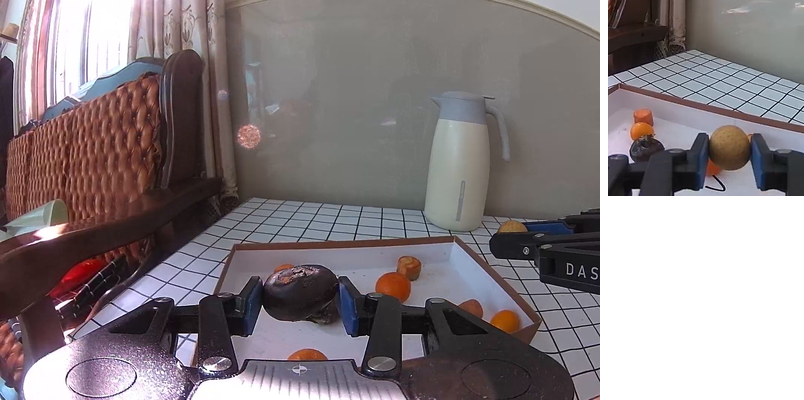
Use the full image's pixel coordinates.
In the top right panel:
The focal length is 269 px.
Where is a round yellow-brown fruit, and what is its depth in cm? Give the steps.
Pixel: (729, 147)
Opposite edges: (729, 124), (729, 170)
Size in the image = 170 - 124 = 46 px
Real size ≈ 2.3 cm
Depth = focal length * real size / size in the image = 269 * 2.3 / 46 = 13.4 cm
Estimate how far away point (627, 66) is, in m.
0.70
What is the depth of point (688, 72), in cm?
61.8
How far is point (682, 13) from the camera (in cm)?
77.7
